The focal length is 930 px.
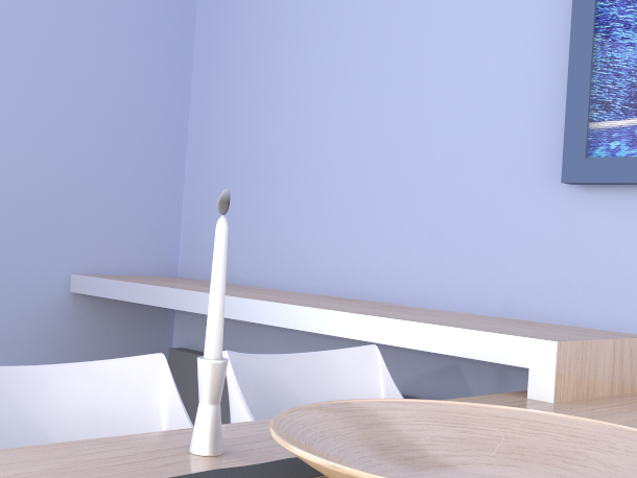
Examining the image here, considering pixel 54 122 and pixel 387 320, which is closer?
pixel 387 320

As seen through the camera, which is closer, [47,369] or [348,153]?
[47,369]

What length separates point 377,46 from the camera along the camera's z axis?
285cm

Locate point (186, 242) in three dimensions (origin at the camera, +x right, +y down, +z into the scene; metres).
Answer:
(-0.49, 0.01, 3.44)

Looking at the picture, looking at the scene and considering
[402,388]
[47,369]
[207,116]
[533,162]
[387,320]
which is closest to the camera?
[47,369]

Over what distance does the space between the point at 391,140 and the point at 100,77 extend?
108 cm

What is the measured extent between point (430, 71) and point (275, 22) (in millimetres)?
714

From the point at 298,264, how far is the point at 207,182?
1.86 feet

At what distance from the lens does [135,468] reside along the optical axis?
1.10 meters

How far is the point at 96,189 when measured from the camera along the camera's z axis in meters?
3.19

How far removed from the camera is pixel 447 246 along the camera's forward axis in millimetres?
2629

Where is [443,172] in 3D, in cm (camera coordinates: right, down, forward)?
(35, -19, 265)

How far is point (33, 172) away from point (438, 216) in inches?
52.6

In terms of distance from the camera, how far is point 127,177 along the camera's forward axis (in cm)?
328

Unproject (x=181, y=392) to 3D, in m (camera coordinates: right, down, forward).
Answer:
(-0.49, 0.55, 3.29)

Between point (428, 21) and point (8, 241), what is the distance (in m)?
1.49

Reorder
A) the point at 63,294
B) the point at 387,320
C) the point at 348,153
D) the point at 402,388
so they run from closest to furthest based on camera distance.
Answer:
the point at 387,320
the point at 402,388
the point at 348,153
the point at 63,294

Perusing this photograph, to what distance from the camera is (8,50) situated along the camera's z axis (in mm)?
2923

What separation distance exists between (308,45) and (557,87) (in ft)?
3.07

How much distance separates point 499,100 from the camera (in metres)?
2.54

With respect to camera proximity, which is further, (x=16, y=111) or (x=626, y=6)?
(x=16, y=111)

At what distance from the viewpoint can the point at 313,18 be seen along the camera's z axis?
3041 mm

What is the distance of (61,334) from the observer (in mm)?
3115
